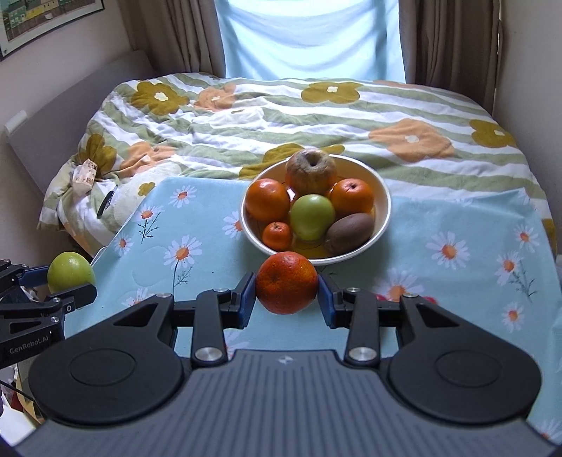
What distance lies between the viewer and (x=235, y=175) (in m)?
0.75

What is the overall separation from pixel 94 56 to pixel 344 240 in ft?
5.62

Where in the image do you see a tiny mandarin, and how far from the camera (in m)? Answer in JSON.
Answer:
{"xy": [277, 235], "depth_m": 0.303}

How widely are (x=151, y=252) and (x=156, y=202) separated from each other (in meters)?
0.12

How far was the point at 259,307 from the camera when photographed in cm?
27.9

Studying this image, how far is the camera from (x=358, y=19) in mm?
1120

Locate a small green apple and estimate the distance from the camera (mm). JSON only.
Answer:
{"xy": [312, 216], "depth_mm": 296}

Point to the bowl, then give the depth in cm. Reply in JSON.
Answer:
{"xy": [382, 207], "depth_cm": 32.0}

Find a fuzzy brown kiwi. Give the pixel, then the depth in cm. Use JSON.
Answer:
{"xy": [349, 229], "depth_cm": 28.0}

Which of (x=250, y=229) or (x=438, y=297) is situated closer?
(x=438, y=297)

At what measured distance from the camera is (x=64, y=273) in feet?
0.51

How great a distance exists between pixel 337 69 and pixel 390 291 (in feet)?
4.83

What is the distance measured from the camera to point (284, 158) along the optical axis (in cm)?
76.9

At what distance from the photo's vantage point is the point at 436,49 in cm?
98.6

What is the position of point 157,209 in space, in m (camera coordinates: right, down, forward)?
(-0.222, -0.011, 0.423)

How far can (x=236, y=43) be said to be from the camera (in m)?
1.39

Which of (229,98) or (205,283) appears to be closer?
(205,283)

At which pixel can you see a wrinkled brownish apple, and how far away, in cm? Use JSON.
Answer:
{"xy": [311, 171], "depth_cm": 33.0}

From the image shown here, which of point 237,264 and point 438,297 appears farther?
point 237,264

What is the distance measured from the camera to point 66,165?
0.90 m

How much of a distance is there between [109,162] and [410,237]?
1.09m

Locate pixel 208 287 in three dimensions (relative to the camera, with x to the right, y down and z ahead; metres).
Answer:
(-0.093, 0.088, 0.306)

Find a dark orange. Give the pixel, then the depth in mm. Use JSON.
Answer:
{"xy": [286, 283], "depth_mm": 124}
